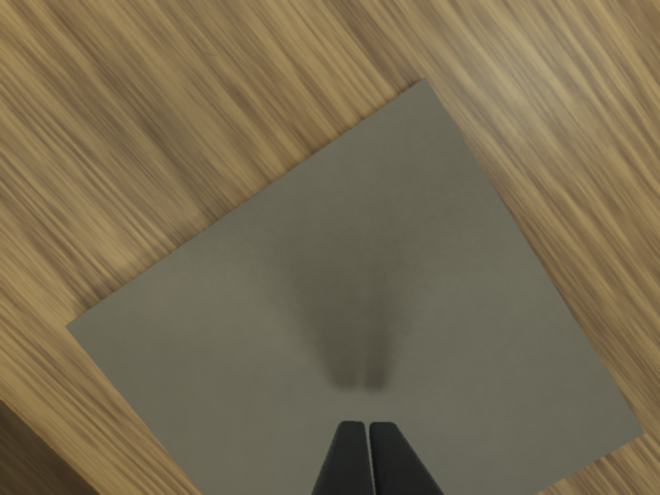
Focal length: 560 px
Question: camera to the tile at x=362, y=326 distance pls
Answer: 0.133 metres

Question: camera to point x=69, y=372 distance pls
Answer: 0.143 metres

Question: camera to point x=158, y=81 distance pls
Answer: 0.127 metres

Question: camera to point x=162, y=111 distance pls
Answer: 0.128 metres

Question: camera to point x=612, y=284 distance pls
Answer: 0.136 metres

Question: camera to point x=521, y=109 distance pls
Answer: 0.127 metres

